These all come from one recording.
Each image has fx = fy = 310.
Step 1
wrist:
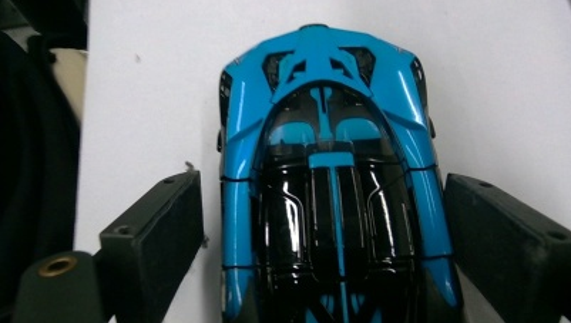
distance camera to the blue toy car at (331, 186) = 6.8 cm
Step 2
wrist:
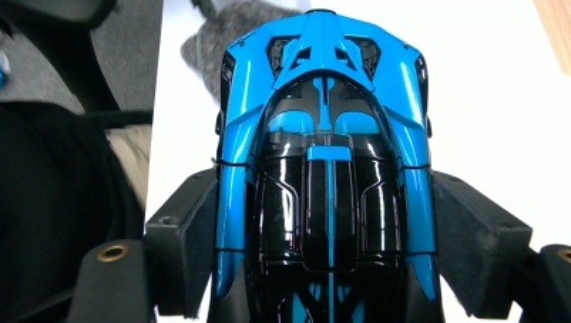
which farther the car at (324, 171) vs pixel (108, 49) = pixel (108, 49)
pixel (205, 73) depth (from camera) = 32.7 cm
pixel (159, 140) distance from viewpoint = 33.5 cm
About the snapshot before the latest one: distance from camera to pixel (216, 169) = 11.8 cm
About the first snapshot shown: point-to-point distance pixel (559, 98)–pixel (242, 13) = 13.4 cm
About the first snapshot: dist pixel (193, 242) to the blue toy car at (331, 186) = 4.3 cm
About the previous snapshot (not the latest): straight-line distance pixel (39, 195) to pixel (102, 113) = 11.5 cm
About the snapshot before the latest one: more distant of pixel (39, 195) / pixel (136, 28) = pixel (39, 195)
